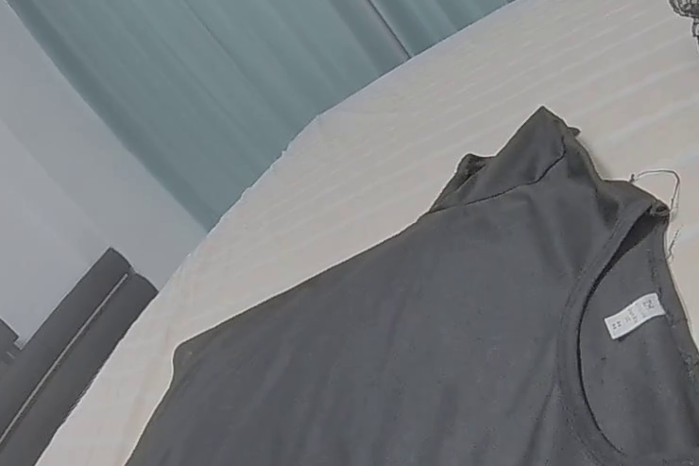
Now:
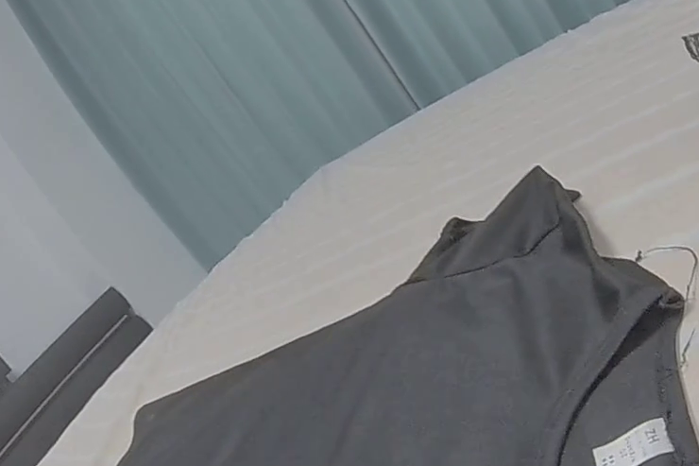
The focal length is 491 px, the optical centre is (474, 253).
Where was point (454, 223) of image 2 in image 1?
[469, 159]
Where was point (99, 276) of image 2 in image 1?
[97, 238]
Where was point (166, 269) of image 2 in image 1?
[164, 227]
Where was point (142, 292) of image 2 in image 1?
[140, 251]
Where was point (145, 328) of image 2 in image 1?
[149, 284]
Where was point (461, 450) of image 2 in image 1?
[500, 329]
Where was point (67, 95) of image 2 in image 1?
[54, 61]
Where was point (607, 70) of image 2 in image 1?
[598, 19]
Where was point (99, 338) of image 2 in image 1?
[103, 298]
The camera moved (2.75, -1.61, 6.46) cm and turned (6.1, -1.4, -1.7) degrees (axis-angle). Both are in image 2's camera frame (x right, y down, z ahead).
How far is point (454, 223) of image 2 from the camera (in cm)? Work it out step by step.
Match in image 1: (469, 159)
Lens distortion: small
Without the rotation = (469, 159) rotated by (-6.1, 1.4, 1.7) degrees = (483, 212)
Disparity in x = 483 − 454 = 29 px
Pixels from centre = 483 − 474 = 9 px
Depth = (focal length × move right − pixels from centre × move ahead) ÷ disparity = (491 × 2.75 − 9 × 6.46) ÷ 29 = (1350.25 − 58.14) ÷ 29 = 1292.11 ÷ 29 = 44.6 cm
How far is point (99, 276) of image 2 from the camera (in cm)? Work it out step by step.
Match in image 1: (97, 238)
Lens distortion: too large to triangulate
Depth ≈ 209.6 cm
